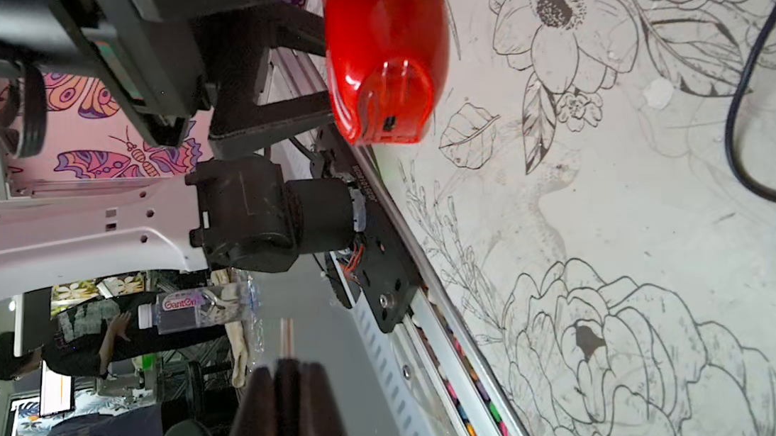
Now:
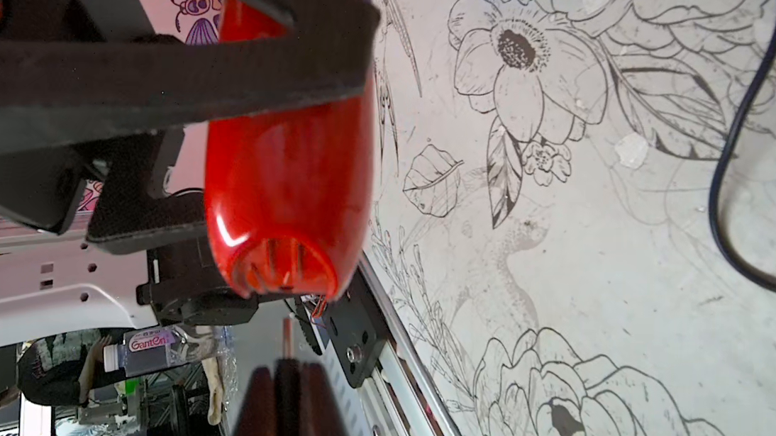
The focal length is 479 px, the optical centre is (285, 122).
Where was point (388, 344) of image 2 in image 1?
[420, 290]
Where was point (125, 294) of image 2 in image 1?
[179, 237]
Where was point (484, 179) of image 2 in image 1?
[519, 130]
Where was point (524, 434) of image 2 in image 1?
[549, 355]
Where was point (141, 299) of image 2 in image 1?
[194, 242]
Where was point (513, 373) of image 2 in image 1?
[540, 303]
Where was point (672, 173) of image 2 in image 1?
[693, 110]
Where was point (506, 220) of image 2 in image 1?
[539, 166]
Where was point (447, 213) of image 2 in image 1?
[483, 164]
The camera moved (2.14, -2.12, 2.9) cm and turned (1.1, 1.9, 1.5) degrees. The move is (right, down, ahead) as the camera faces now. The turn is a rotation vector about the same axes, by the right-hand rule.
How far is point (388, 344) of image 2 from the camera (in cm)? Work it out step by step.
Same point in image 1: (420, 290)
Lens distortion: small, but non-square pixels can throw off triangulation
Estimated depth ~ 33.5 cm
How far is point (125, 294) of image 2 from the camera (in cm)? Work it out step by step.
Same point in image 1: (179, 237)
Lens distortion: small, but non-square pixels can throw off triangulation
Estimated depth ~ 33.3 cm
